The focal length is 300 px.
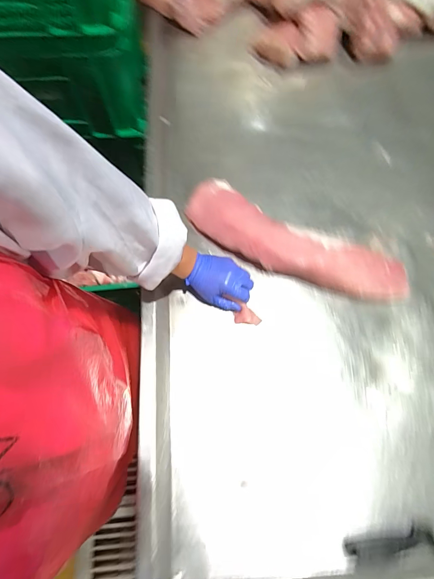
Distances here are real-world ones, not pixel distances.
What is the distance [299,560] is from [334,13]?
129.9 cm

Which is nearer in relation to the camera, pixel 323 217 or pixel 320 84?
pixel 323 217

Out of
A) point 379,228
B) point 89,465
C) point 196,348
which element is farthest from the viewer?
point 379,228

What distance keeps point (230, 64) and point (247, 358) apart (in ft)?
2.881

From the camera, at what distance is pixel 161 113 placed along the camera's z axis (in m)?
0.803

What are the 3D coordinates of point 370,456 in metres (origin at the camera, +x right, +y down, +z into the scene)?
(0.246, 0.267, 0.481)

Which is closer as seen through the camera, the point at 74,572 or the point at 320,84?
the point at 320,84

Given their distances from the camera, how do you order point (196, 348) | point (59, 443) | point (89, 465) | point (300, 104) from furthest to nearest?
point (300, 104)
point (196, 348)
point (89, 465)
point (59, 443)

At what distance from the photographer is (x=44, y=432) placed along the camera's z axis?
23.7 cm

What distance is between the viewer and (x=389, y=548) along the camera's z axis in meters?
0.429

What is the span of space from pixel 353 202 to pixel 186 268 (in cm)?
44.5

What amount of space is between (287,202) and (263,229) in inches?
5.66

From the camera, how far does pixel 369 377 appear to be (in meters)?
0.540

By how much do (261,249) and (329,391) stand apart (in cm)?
28.8

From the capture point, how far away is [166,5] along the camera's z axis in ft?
3.015

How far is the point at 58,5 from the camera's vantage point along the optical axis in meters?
0.591

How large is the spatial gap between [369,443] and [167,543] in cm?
34.4

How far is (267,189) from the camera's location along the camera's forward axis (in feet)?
2.327

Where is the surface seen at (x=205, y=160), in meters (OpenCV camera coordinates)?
(-0.026, -0.302, 0.705)

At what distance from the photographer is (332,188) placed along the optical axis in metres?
0.727

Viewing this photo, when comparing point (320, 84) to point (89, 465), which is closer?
point (89, 465)

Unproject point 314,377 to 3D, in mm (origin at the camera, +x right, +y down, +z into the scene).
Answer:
(176, 159, 544)

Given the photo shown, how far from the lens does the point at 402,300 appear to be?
0.599 metres
